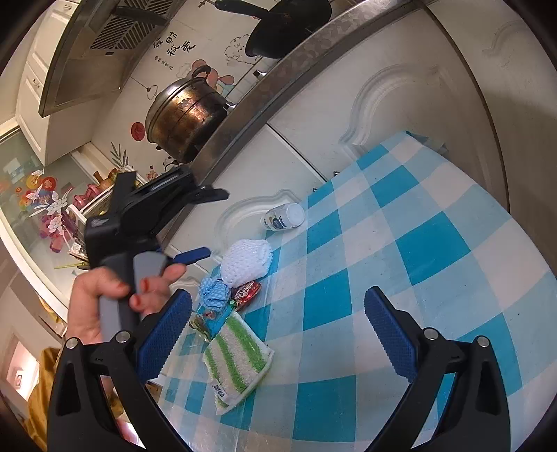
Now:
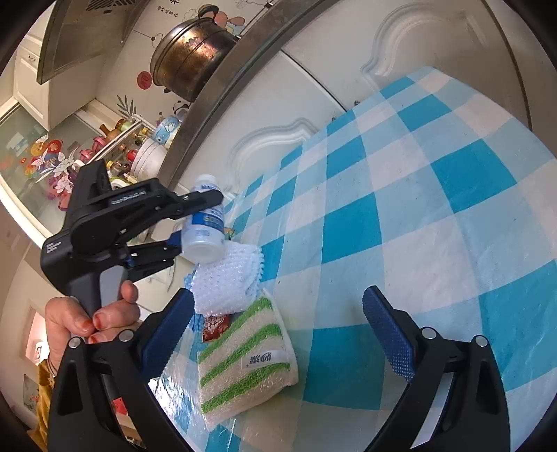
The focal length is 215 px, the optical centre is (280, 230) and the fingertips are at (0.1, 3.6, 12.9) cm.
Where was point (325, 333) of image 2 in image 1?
[308, 386]
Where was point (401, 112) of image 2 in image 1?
[374, 186]
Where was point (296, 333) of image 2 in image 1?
[284, 387]
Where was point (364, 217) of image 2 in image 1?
[338, 290]
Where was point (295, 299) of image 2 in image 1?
[282, 359]
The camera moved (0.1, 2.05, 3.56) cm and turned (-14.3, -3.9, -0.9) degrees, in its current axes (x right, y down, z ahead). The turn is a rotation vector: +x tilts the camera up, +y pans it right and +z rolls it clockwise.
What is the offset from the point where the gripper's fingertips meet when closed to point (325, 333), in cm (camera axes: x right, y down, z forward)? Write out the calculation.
Match in image 1: (308, 386)
Lens distortion: too large to triangulate
Estimated depth ≈ 13.5 cm
Right of the camera ≈ 3.2 cm
Down from the camera ≈ 7.2 cm
From the fingertips = (right, down, depth) - fingertips = (3.2, 7.2, 13.5) - (0.1, 3.6, 12.9) = (3.1, 3.6, 0.6) cm
Between the fingers? no
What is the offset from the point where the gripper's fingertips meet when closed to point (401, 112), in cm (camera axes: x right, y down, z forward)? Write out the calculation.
Match in image 1: (374, 186)
Lens distortion: too large to triangulate
Estimated depth ≈ 19.4 cm
Right of the camera ≈ 14.3 cm
Down from the camera ≈ -13.8 cm
From the fingertips = (right, down, depth) - fingertips = (14.3, -13.8, 19.4) - (0.1, 3.6, 12.9) = (14.2, -17.4, 6.5) cm
Between the fingers? no
